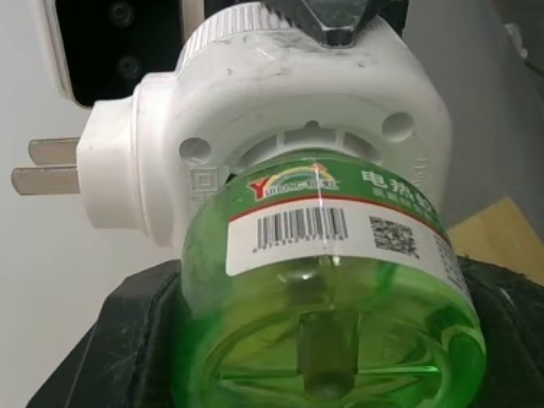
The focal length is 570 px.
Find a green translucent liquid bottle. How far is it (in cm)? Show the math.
Position in the image: (332, 346)
Edges: (181, 307), (472, 307)
Apparent span = 472 - 181 = 291 px
True span ≈ 3.7 cm
Distance from the camera = focal length * true span / apparent span = 570 * 3.7 / 291 = 7.2 cm
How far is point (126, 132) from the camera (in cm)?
11.2
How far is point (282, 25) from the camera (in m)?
0.11
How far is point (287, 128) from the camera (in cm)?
10.1
